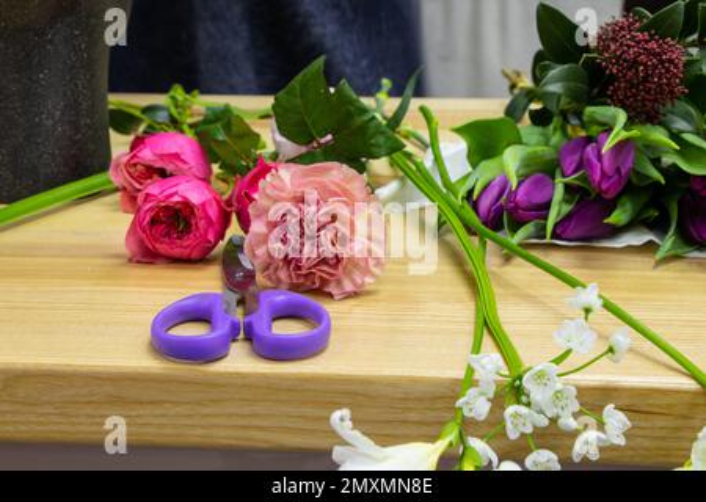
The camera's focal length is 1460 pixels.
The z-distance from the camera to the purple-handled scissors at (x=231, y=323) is 807 millimeters.
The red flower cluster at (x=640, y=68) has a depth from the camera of 894 millimeters.
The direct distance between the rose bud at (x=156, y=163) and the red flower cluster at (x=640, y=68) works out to 315 millimeters.
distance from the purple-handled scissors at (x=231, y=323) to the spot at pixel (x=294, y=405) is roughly 59 millimeters
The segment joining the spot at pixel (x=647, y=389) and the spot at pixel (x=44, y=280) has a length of 364 millimeters.
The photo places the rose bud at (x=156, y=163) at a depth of 955 millimeters.
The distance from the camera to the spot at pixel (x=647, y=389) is 776 millimeters.
